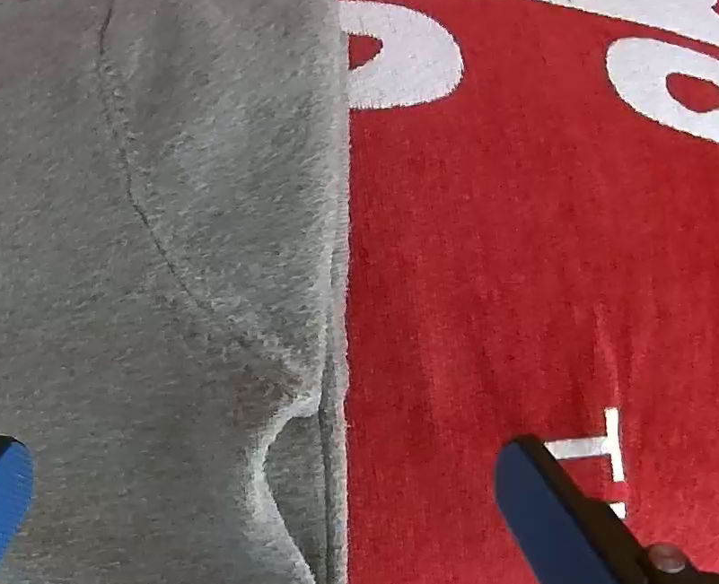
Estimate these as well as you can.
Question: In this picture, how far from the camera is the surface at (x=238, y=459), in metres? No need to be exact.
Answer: 0.16 metres from the camera.

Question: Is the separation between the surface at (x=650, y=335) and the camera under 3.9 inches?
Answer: no

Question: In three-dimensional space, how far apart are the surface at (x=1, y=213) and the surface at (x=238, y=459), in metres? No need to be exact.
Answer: Estimated: 0.12 metres.

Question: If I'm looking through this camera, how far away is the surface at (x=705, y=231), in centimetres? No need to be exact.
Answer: Depth: 24 centimetres.

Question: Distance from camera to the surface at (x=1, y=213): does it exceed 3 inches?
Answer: yes

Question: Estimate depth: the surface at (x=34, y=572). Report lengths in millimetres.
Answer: Estimated at 156 millimetres.

